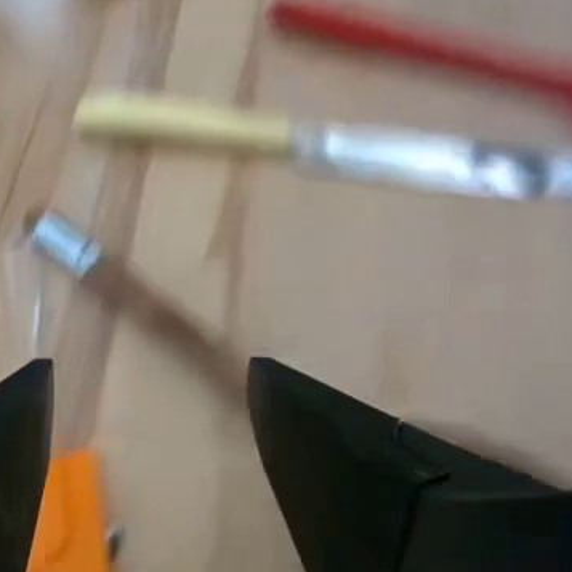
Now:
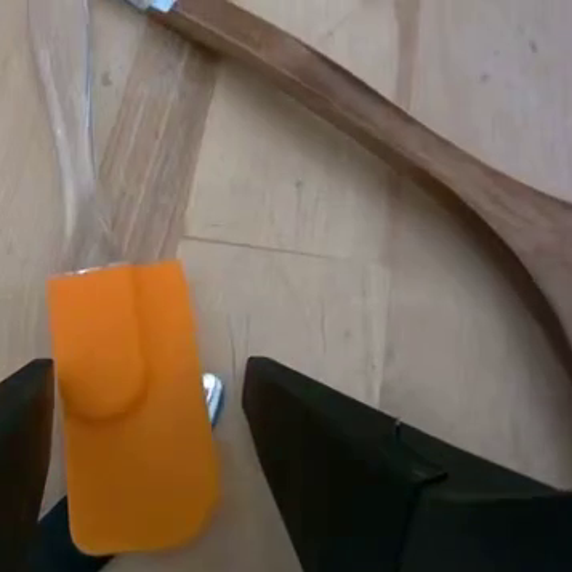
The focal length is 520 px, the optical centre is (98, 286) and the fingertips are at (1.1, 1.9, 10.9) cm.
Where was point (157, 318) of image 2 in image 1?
[76, 492]
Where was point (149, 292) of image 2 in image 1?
[71, 472]
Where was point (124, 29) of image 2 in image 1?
[62, 281]
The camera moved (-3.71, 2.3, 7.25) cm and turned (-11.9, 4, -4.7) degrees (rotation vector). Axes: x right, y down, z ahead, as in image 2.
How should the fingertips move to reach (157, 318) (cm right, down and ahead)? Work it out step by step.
Same point in image 1: (76, 492)
Lens distortion: small
With the camera's turn undone = (76, 492) rotated by (11.9, -4, 4.7) degrees = (30, 372)
Shift in x = 30 - 157 = -127 px
Pixels from centre = 30 - 98 = -68 px
Depth = (focal length · move right - pixels from centre · move ahead) / shift = (520 · (-3.71) - (-68) · 7.25) / (-127) = (-1929.2 - (-493)) / (-127) = -1436.2 / (-127) = 11.3 cm
Right of the camera = (x - centre x) · depth / focal length = (157 - 98) · 11.3 / 520 = 1.3 cm
Down from the camera = (y - centre y) · depth / focal length = (318 - 286) · 11.3 / 520 = 0.7 cm
Offset = (right, down, depth) - fingertips = (1.3, 0.7, 11.3) - (1.1, 1.9, 10.9) = (0.2, -1.2, 0.4) cm
Would closing now pinch that exact spot? maybe
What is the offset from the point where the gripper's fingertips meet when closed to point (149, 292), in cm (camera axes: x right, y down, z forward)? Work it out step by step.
Same point in image 1: (71, 472)
Lens distortion: small
With the camera's turn undone = (71, 472) rotated by (11.9, -4, 4.7) degrees = (26, 354)
Shift in x = 26 - 149 = -123 px
Pixels from centre = 26 - 98 = -72 px
Depth = (focal length · move right - pixels from centre · move ahead) / shift = (520 · (-3.71) - (-72) · 7.25) / (-123) = (-1929.2 - (-522)) / (-123) = -1407.2 / (-123) = 11.4 cm
Right of the camera = (x - centre x) · depth / focal length = (149 - 98) · 11.4 / 520 = 1.1 cm
Down from the camera = (y - centre y) · depth / focal length = (292 - 286) · 11.4 / 520 = 0.1 cm
Offset = (right, down, depth) - fingertips = (1.1, 0.1, 11.4) - (1.1, 1.9, 10.9) = (0.0, -1.8, 0.5) cm
Would closing now pinch that exact spot? maybe
